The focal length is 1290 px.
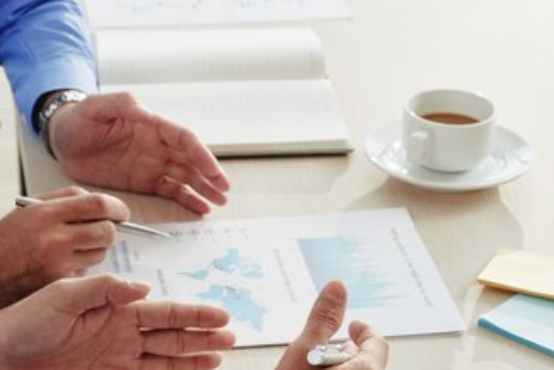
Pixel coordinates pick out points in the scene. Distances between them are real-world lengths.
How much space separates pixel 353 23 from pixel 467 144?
45 centimetres

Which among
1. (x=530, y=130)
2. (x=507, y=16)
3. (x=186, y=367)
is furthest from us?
(x=507, y=16)

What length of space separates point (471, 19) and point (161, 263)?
726 mm

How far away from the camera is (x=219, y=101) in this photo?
1579mm

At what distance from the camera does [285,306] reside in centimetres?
123

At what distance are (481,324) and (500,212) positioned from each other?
218 millimetres

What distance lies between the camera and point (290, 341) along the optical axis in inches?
46.4

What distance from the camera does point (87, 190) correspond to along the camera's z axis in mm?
1423

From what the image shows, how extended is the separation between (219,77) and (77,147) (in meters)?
0.25

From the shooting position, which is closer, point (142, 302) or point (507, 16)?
point (142, 302)

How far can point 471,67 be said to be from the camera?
5.53 ft

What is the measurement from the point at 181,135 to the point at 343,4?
530 mm

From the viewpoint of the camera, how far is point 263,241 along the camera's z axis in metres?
1.33

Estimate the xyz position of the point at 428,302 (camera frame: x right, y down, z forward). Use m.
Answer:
(0.14, 0.11, 1.23)

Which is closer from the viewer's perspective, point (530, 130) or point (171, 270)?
point (171, 270)

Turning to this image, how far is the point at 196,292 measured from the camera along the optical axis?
1.24 metres

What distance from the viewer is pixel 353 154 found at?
1495mm

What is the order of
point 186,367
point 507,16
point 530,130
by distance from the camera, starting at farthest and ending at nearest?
1. point 507,16
2. point 530,130
3. point 186,367

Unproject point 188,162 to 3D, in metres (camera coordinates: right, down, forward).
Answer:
(-0.10, -0.02, 1.39)

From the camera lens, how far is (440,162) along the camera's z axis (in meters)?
1.41

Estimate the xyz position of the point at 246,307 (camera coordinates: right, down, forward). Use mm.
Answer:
(-29, 116, 1220)

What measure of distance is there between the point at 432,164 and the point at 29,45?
1.95 feet

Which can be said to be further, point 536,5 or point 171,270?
point 536,5
